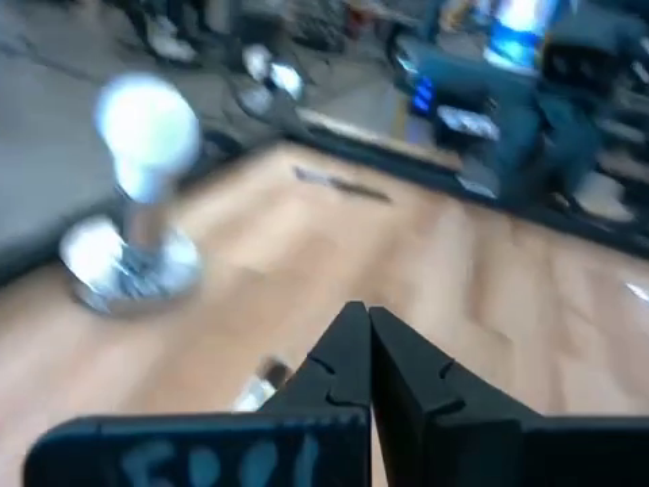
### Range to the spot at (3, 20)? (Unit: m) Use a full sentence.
The camera sees the spot at (3, 20) at a depth of 3.75 metres.

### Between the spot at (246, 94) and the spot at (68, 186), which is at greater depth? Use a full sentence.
In terms of distance to the camera, between the spot at (246, 94) and the spot at (68, 186) the larger belongs to the spot at (246, 94).

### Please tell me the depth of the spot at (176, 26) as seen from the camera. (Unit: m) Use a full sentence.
The spot at (176, 26) sits 3.95 metres from the camera.

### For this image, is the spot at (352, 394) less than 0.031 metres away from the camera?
No.

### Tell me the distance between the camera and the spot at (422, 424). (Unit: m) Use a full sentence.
From where the picture was taken, the spot at (422, 424) is about 0.06 metres away.

